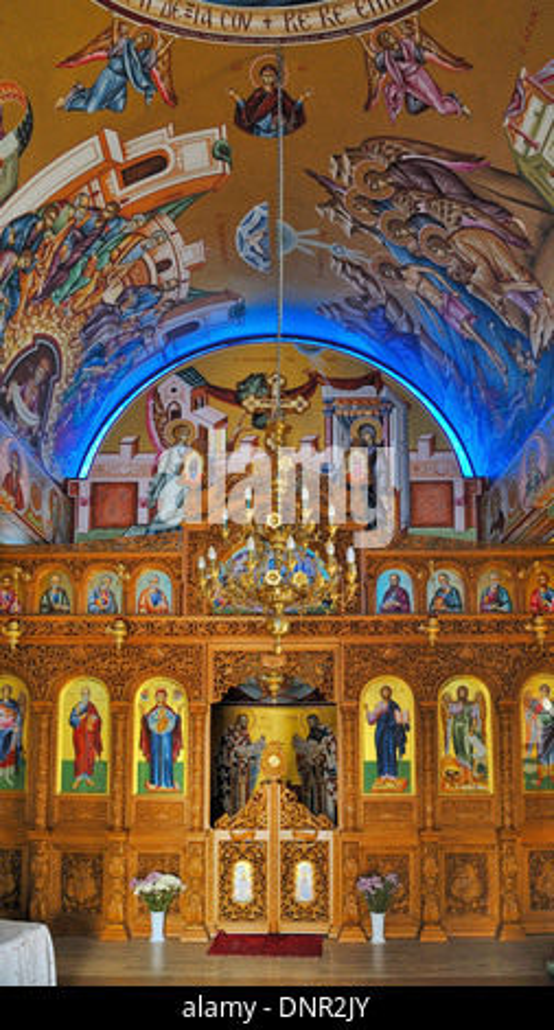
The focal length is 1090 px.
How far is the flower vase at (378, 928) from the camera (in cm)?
1203.9
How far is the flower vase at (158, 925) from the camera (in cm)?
1197.7
